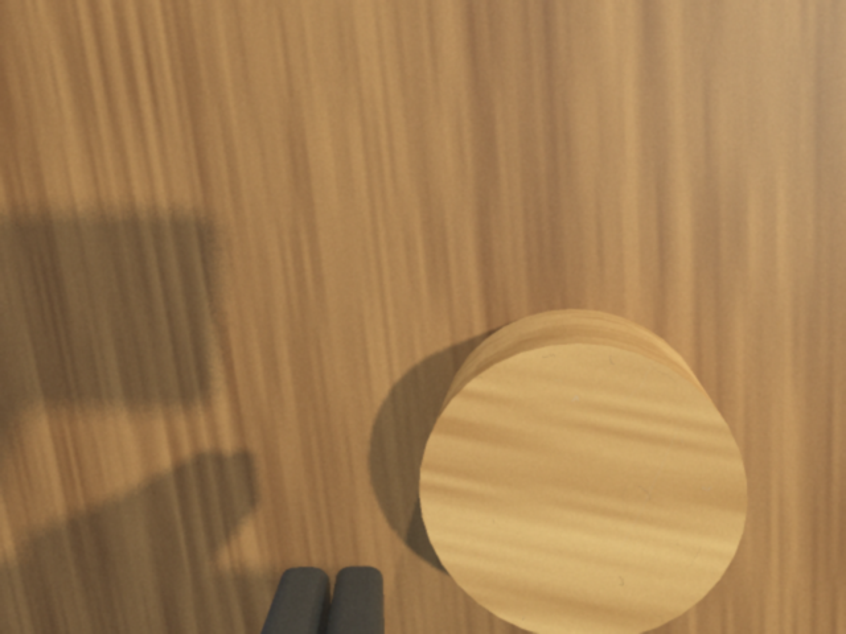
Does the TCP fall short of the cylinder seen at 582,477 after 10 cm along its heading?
Nope

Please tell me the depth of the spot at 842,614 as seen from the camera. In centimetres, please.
16 cm

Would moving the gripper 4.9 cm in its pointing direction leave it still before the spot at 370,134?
Yep

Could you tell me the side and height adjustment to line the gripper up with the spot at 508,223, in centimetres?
3 cm to the right, 3 cm up

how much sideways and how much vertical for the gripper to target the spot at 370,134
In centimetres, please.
0 cm to the right, 5 cm up

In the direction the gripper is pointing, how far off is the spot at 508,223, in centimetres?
8 cm

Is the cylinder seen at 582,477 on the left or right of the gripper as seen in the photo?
Right

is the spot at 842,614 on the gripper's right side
Yep

